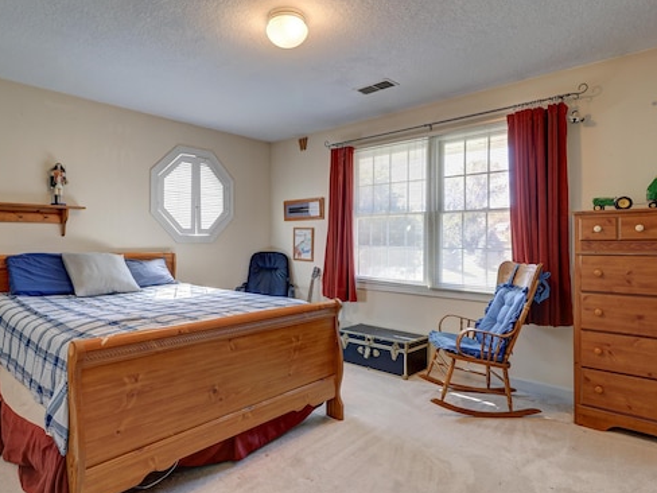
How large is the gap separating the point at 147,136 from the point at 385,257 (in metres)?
2.75

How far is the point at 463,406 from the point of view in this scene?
309 cm

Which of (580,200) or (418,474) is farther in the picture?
(580,200)

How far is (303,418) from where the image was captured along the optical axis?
8.87 ft

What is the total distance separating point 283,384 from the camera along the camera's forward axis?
2434 mm

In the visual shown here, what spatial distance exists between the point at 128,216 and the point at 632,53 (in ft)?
14.2

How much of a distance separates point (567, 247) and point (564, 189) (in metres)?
0.43

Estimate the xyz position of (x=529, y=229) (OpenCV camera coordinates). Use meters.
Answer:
(1.54, -0.13, 3.31)

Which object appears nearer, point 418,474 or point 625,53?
point 418,474

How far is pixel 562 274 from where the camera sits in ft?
10.5

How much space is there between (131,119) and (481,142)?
3321 mm

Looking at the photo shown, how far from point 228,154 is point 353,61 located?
2362 mm

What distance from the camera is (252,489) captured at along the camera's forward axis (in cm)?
199

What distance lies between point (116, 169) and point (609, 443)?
14.4ft

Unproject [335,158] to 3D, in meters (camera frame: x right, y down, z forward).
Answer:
(0.07, -0.97, 4.59)

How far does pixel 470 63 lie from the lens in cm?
312

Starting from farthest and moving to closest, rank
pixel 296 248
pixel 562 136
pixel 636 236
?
pixel 296 248
pixel 562 136
pixel 636 236

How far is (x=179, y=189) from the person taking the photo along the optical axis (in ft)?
14.6

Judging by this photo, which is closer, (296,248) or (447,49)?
(447,49)

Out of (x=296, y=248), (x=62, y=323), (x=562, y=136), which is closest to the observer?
(x=62, y=323)

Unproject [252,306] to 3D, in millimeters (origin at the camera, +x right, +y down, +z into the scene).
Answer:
(-484, 376, 2583)

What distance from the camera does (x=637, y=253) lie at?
102 inches

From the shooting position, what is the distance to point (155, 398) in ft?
5.95
